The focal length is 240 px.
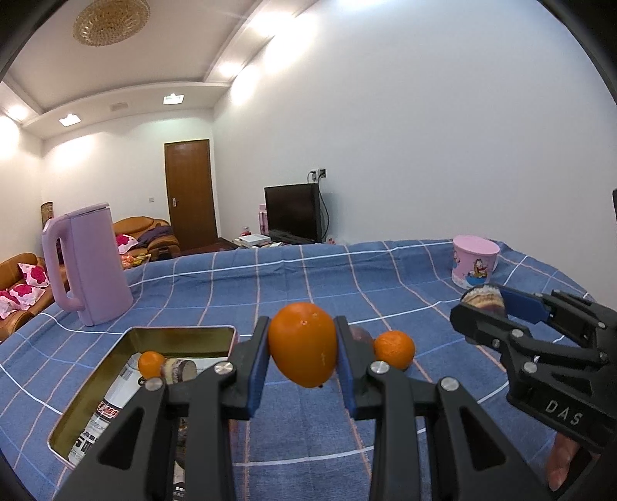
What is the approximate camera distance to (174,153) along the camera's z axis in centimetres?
350.1

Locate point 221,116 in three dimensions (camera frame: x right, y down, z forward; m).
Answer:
(-1.383, -2.520, 3.312)

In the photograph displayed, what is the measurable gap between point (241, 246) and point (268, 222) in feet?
1.344

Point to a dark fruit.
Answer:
(361,335)

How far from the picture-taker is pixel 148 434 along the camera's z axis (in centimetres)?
4.1

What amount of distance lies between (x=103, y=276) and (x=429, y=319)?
0.548 m

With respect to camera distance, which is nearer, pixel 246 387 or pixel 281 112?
pixel 246 387

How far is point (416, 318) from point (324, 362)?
25.7 cm

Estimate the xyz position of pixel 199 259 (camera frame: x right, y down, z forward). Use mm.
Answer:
(-211, -7, 453)

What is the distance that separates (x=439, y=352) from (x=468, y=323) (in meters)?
0.150

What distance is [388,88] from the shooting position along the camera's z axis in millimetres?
1026

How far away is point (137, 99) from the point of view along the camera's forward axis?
235.4cm

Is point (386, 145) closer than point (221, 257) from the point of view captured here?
No

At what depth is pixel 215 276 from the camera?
0.431m

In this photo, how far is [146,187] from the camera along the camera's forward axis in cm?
333.1

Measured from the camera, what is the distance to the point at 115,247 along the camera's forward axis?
356mm

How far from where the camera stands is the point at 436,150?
941mm

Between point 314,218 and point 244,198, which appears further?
point 244,198
